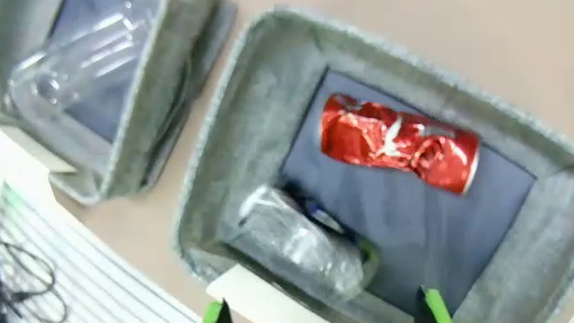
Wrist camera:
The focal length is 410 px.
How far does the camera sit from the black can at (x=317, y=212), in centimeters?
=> Approximately 36.5 centimetres.
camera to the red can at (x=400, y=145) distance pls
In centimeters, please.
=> Approximately 28.6 centimetres.
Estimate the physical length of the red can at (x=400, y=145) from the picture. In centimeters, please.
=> Approximately 11.8 centimetres.
